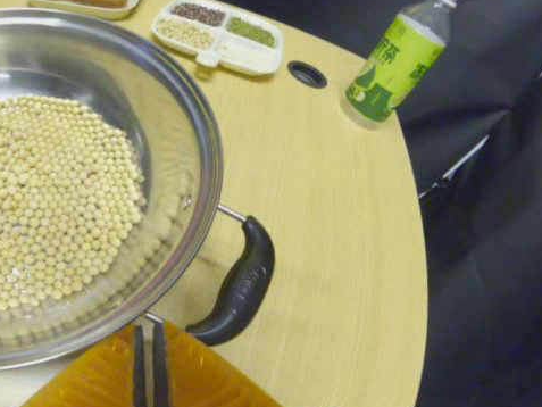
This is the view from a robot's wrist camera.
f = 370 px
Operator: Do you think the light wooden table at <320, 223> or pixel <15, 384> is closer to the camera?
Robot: pixel <15, 384>
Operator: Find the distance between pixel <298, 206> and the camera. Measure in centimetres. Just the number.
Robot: 31.1
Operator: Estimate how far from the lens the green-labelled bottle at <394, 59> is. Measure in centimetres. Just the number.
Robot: 35.8
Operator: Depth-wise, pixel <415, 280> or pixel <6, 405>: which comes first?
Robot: pixel <6, 405>
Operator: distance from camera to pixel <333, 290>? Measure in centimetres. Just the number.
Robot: 27.6
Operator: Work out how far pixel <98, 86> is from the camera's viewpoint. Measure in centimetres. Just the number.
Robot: 22.6
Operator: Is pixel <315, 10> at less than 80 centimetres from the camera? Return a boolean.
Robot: true
